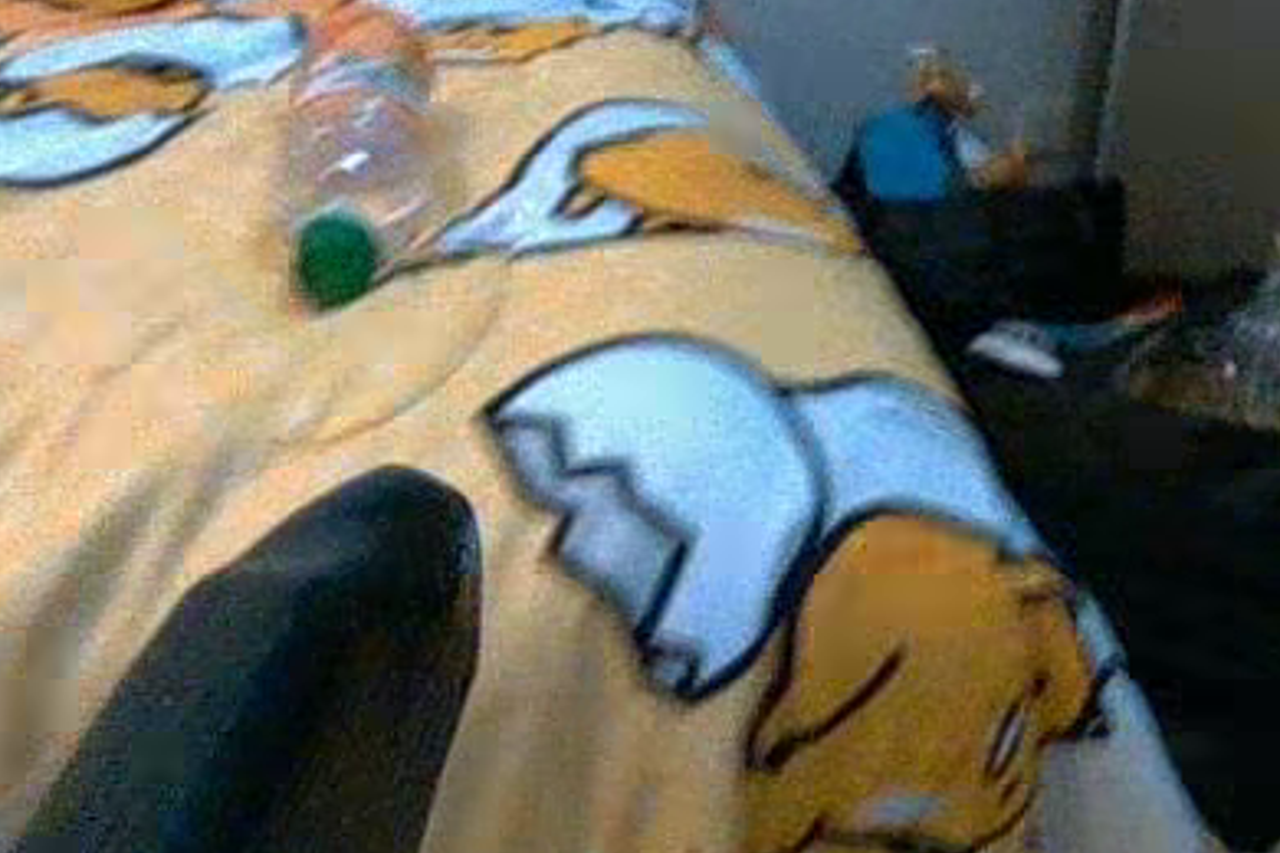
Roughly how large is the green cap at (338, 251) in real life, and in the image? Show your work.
Physical size ≈ 3.2 cm
Edges: (338, 211), (338, 306)
Size in the image = 306 - 211 = 95 px
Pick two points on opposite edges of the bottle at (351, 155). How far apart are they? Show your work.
Physical size ≈ 5.4 cm
Edges: (283, 155), (431, 155)
Size in the image = 431 - 283 = 148 px
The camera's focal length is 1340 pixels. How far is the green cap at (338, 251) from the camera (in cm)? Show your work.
Distance from the camera = focal length * physical size / size in the image = 1340 * 3.2 / 95 = 45.1 cm
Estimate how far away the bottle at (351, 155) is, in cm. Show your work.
Distance from the camera = focal length * physical size / size in the image = 1340 * 5.4 / 148 = 48.9 cm
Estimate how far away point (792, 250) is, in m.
0.52
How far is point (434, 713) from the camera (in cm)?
9.2
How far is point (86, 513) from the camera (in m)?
0.36
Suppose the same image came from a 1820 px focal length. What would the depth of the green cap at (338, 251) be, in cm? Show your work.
Distance from the camera = focal length * physical size / size in the image = 1820 * 3.2 / 95 = 61.3 cm
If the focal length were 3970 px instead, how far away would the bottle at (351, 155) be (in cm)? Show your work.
Distance from the camera = focal length * physical size / size in the image = 3970 * 5.4 / 148 = 144.9 cm
